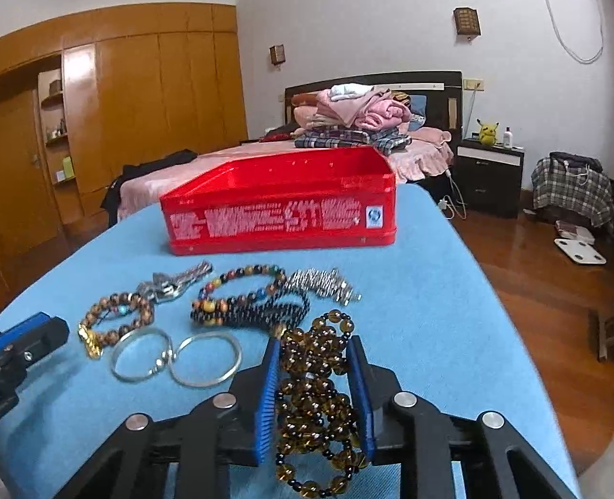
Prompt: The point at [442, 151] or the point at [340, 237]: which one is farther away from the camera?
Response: The point at [442, 151]

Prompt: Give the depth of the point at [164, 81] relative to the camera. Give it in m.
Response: 2.727 m

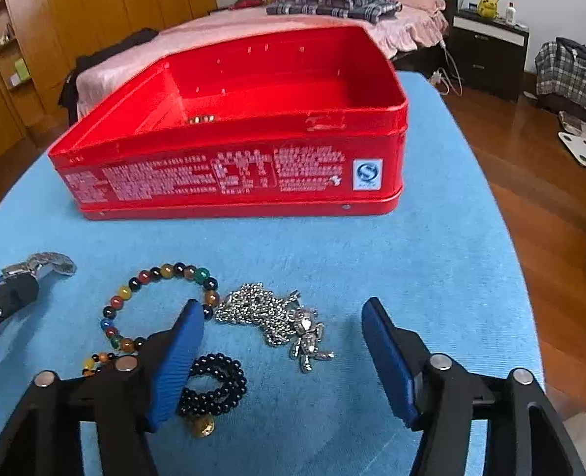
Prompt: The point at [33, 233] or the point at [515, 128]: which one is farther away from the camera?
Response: The point at [515, 128]

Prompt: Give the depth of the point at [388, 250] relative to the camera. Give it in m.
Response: 0.157 m

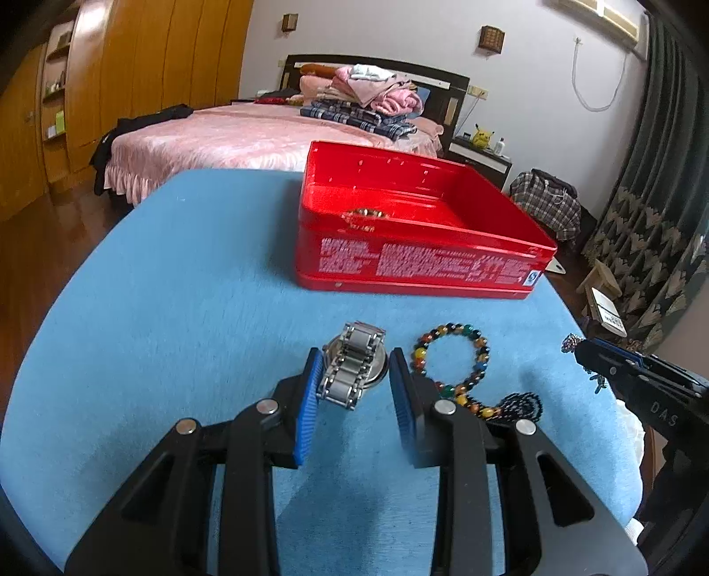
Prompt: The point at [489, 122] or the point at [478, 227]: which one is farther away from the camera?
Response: The point at [489, 122]

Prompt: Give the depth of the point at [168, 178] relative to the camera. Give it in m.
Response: 0.674 m

